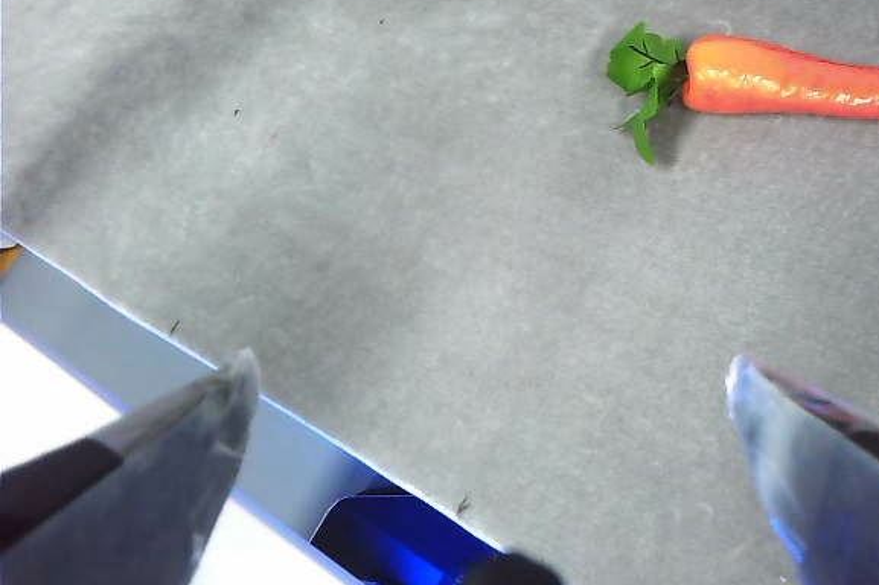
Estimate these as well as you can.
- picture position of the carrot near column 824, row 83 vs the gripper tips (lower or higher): higher
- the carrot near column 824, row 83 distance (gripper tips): 29.1 centimetres
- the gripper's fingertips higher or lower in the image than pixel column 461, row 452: higher
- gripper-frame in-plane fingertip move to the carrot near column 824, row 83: 16.5 centimetres to the right, 2.2 centimetres up
